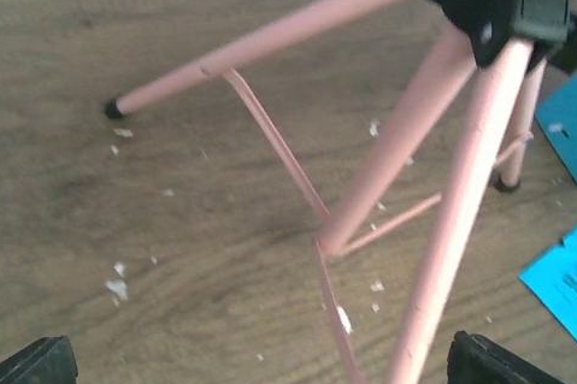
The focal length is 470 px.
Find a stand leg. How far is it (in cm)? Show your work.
Location: (499, 84)
Edges: (426, 254), (458, 264)
Size in the image = sqrt((458 - 426)**2 + (264 - 254)**2) = 34 px
Real size ~ 1.2 cm
Distance = focal length * real size / size in the image = 470 * 1.2 / 34 = 16.6 cm
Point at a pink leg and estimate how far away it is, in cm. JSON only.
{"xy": [442, 74], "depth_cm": 19.1}
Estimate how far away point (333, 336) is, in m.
0.343
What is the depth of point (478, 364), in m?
0.081
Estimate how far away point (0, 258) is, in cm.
33.2
